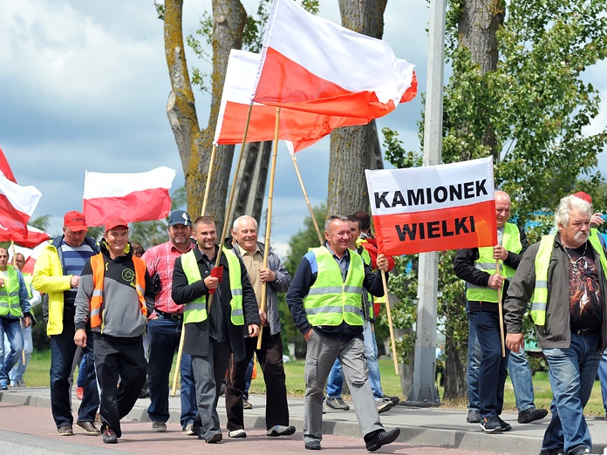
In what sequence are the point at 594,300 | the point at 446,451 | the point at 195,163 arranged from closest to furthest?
the point at 594,300
the point at 446,451
the point at 195,163

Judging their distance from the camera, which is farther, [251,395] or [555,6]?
[555,6]

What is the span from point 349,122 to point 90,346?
13.1 feet

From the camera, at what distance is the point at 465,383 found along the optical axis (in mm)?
16835

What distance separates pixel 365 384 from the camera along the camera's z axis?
31.6 ft

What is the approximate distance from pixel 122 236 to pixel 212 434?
6.62 feet

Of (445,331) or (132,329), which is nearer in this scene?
(132,329)

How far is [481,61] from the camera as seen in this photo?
16.5 meters

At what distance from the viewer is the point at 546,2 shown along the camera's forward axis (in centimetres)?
1956

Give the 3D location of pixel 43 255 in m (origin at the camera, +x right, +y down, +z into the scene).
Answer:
(-2.59, 0.28, 11.23)

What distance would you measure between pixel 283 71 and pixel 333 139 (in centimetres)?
507

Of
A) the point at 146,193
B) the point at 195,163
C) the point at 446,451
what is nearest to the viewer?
the point at 446,451

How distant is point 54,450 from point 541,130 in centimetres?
1014

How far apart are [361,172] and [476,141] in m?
2.06

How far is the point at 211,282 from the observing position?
10175mm

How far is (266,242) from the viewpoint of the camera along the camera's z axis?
11.0 m

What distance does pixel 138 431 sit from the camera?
11.8 metres

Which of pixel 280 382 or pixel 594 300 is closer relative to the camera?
pixel 594 300

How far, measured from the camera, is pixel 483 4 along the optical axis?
16205 mm

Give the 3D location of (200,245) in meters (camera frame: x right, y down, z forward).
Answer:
(-0.97, 0.17, 10.62)

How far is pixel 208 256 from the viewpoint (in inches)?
421

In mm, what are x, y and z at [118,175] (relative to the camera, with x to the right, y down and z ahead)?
(-2663, -746, 16214)

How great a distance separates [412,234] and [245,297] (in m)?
1.69
